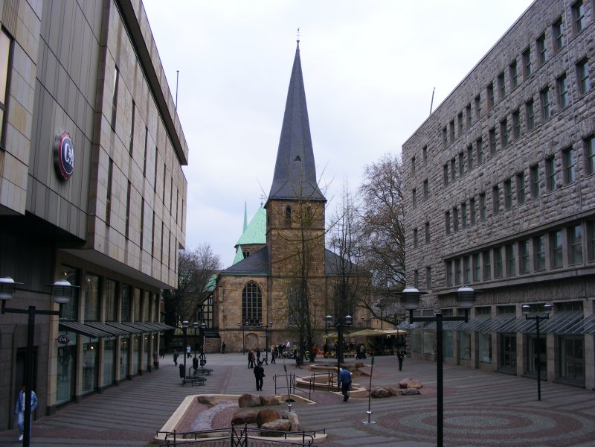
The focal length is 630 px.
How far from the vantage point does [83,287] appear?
25.0 m

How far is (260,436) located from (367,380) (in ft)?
59.7

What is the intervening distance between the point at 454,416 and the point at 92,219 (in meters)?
13.5

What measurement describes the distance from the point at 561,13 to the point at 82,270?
23.1 meters

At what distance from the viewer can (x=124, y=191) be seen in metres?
26.9

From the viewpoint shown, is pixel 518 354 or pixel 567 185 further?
pixel 518 354

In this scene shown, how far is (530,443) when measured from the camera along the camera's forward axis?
15203mm

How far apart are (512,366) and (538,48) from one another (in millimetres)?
16018

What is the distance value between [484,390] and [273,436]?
13.8m

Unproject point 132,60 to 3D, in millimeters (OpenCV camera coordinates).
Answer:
(-7509, -7407, 28766)

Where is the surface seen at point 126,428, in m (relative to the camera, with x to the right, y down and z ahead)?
(-5.09, 6.09, 18.83)

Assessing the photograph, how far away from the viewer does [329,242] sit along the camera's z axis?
5525cm

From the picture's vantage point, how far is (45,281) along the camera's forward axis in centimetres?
2044

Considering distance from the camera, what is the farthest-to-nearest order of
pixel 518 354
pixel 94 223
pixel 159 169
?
1. pixel 159 169
2. pixel 518 354
3. pixel 94 223

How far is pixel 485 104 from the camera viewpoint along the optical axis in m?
36.3

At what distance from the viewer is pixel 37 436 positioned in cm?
1719

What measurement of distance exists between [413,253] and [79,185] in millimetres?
34310

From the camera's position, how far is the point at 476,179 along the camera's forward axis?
3744 cm

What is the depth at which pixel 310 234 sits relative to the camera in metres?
61.4

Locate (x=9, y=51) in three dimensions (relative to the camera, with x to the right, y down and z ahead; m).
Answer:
(-6.41, -3.83, 14.03)

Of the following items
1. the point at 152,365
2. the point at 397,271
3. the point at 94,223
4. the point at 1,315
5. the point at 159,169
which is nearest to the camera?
the point at 1,315

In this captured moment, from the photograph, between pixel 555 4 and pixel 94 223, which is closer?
pixel 94 223
